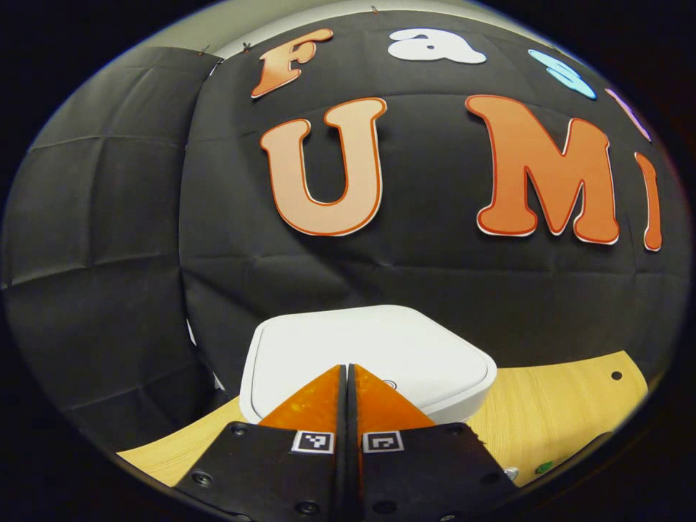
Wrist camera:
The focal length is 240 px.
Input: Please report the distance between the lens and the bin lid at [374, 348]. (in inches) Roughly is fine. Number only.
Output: 9
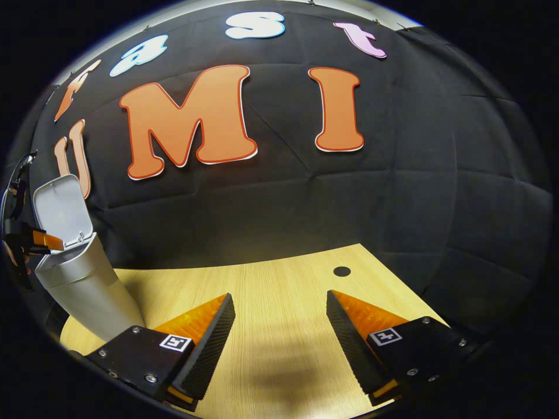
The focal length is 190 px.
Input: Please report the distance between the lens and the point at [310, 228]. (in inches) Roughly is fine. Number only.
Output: 26
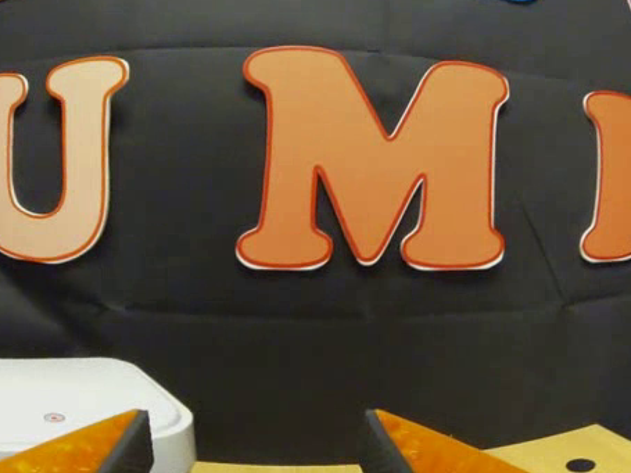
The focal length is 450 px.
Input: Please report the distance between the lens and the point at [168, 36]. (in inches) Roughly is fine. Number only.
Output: 23
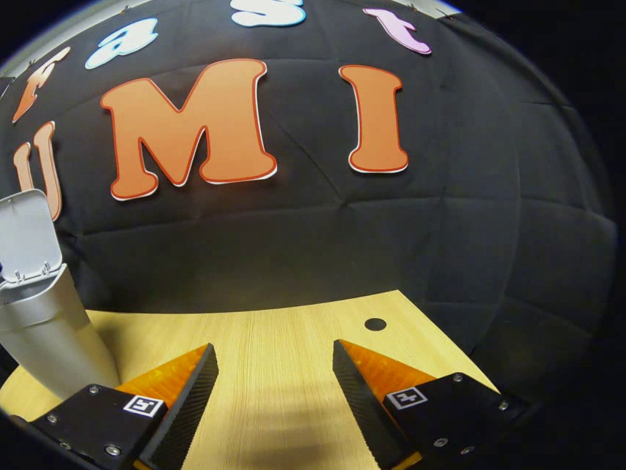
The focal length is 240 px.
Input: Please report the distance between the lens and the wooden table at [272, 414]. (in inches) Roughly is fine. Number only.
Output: 11
